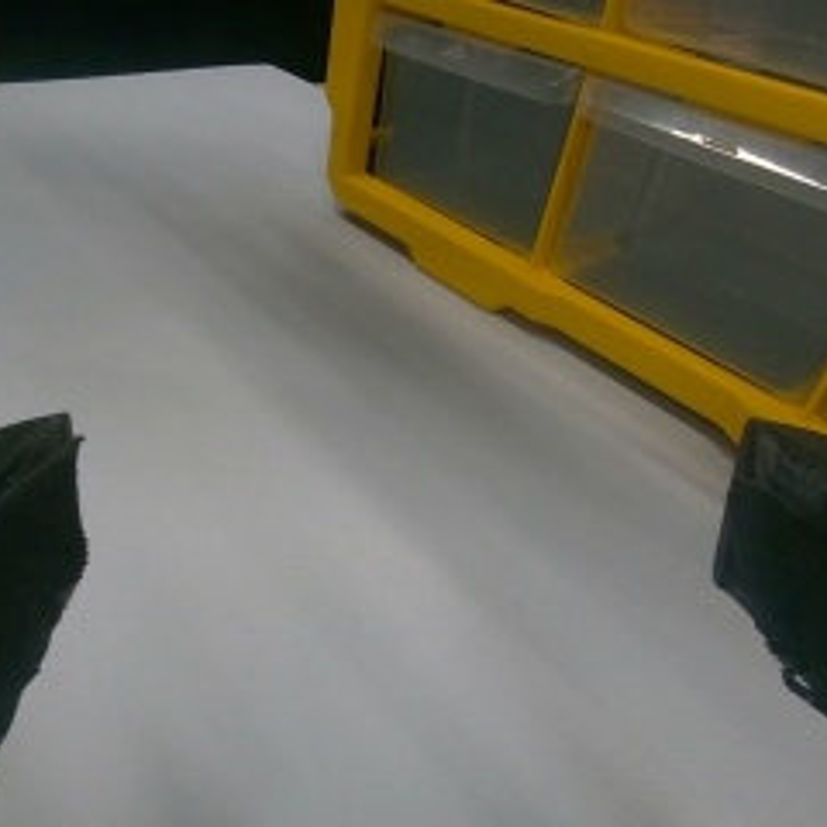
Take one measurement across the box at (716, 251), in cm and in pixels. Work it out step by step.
Actual size ≈ 7.9 cm
Edges: (686, 343), (756, 131)
Size in pixels = √((756 − 686)² + (343 − 131)²) = 223 px
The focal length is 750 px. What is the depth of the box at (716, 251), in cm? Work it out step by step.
Distance from the camera = focal length × actual size / size in pixels = 750 × 7.9 / 223 = 26.6 cm
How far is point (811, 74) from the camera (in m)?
0.225
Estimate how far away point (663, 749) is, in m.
0.179
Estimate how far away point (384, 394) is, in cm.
28.4
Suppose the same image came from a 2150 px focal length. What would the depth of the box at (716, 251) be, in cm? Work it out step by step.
Distance from the camera = focal length × actual size / size in pixels = 2150 × 7.9 / 223 = 76.2 cm
